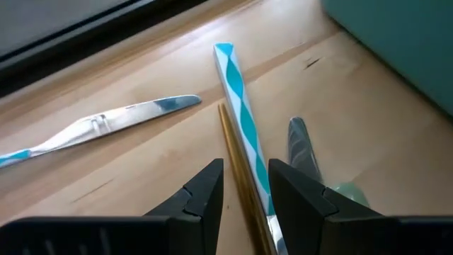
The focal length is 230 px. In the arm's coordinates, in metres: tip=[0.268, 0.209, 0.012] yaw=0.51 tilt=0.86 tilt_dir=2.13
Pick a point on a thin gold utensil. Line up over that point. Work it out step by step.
Thin gold utensil: at (237, 159)
Spot straight below the gripper: (248, 181)
Error right in the picture ~ -0.006 m
Error up in the picture ~ 0.014 m
Picture right, in the arm's axes = (cos(yaw), sin(yaw)) = (cos(0.51), sin(0.51)) = (0.873, 0.488)
Picture up, in the arm's axes = (-sin(yaw), cos(yaw)) = (-0.488, 0.873)
Move = error right * picture right + error up * picture up = -0.006 * (0.873, 0.488) + 0.014 * (-0.488, 0.873) = (-0.012, 0.009) m
New position = tip + move = (0.268, 0.209) + (-0.012, 0.009) = (0.256, 0.218) m
Distance to move = sqrt((-0.012)**2 + 0.009**2) = 0.015 m
Lined up before the move (within 0.02 m)? 0.015 < 0.02, so yes
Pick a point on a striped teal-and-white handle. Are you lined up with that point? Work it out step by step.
Striped teal-and-white handle: at (240, 95)
Spot straight below the gripper: (248, 181)
Error right in the picture ~ -0.003 m
Error up in the picture ~ 0.053 m
Picture right, in the arm's axes = (cos(yaw), sin(yaw)) = (cos(0.51), sin(0.51)) = (0.873, 0.488)
Picture up, in the arm's axes = (-sin(yaw), cos(yaw)) = (-0.488, 0.873)
Move = error right * picture right + error up * picture up = -0.003 * (0.873, 0.488) + 0.053 * (-0.488, 0.873) = (-0.028, 0.045) m
New position = tip + move = (0.268, 0.209) + (-0.028, 0.045) = (0.240, 0.254) m
Distance to move = sqrt((-0.028)**2 + 0.045**2) = 0.053 m
Lined up (within 0.02 m)? 0.053 >= 0.02, so no
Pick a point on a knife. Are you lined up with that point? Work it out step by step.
Knife: at (124, 120)
Spot straight below the gripper: (248, 181)
Error right in the picture ~ -0.079 m
Error up in the picture ~ 0.041 m
Picture right, in the arm's axes = (cos(yaw), sin(yaw)) = (cos(0.51), sin(0.51)) = (0.873, 0.488)
Picture up, in the arm's axes = (-sin(yaw), cos(yaw)) = (-0.488, 0.873)
Move = error right * picture right + error up * picture up = -0.079 * (0.873, 0.488) + 0.041 * (-0.488, 0.873) = (-0.089, -0.003) m
New position = tip + move = (0.268, 0.209) + (-0.089, -0.003) = (0.179, 0.206) m
Distance to move = sqrt((-0.089)**2 + (-0.003)**2) = 0.089 m
Lined up (within 0.02 m)? 0.089 >= 0.02, so no
